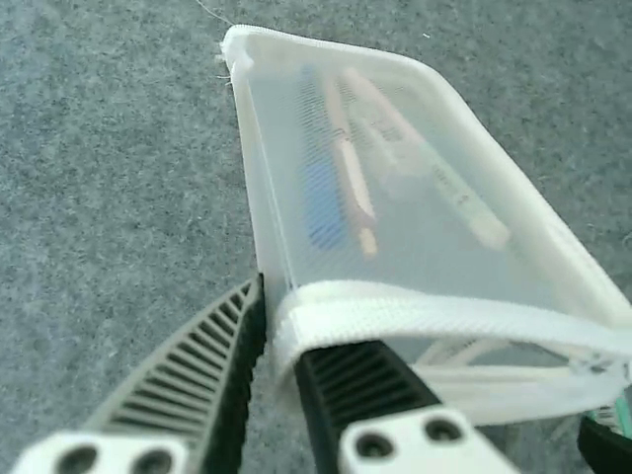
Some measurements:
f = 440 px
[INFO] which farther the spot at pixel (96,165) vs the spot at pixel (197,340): The spot at pixel (96,165)
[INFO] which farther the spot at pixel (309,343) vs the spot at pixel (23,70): The spot at pixel (23,70)
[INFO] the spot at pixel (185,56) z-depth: 23.8 cm
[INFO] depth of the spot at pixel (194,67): 23.8 cm
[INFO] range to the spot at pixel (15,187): 21.9 cm
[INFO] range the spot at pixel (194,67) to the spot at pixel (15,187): 10.7 cm
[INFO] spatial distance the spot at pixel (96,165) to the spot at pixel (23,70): 6.2 cm
